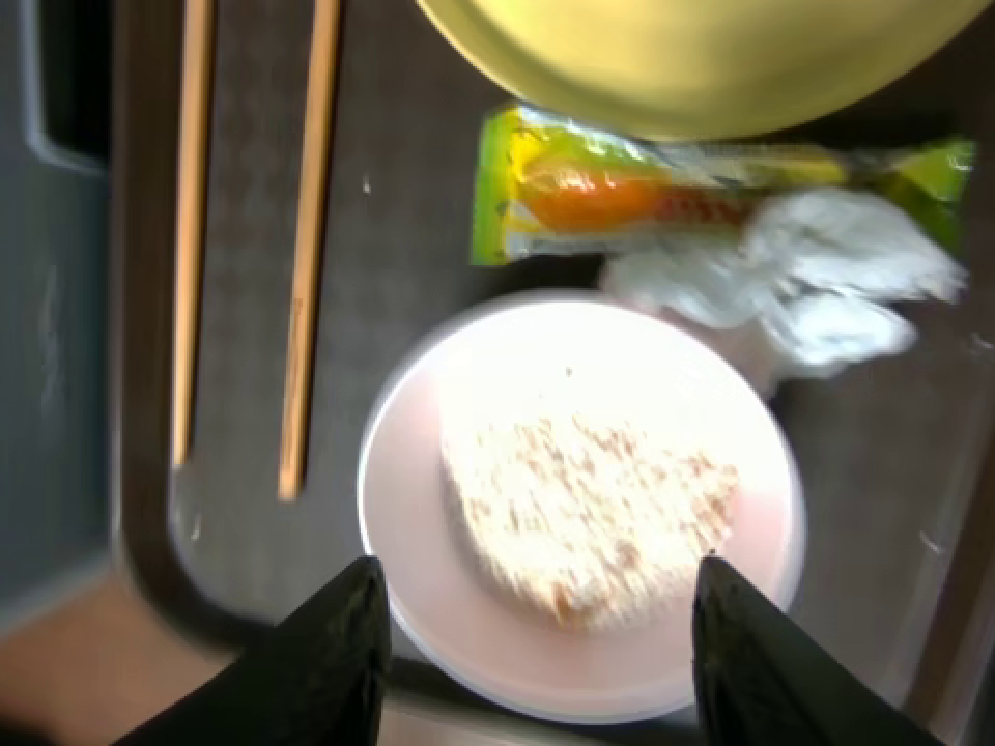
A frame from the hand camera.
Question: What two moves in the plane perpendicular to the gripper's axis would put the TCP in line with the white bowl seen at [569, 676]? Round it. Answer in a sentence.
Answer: To center the white bowl seen at [569, 676] on the tool axis, the gripper moves 1 cm right and 10 cm down.

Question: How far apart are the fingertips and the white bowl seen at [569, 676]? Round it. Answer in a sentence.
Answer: The gap between the jaw tips and the white bowl is about 12 cm.

